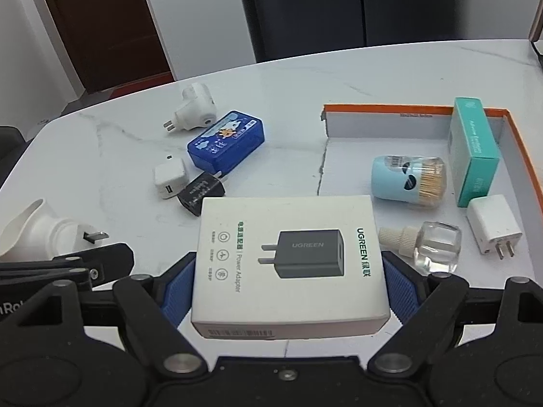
The white UGREEN adapter box near <284, 268> is roughly 7 centimetres across.
The camera depth at the teal box near <474, 153> is 30 centimetres.
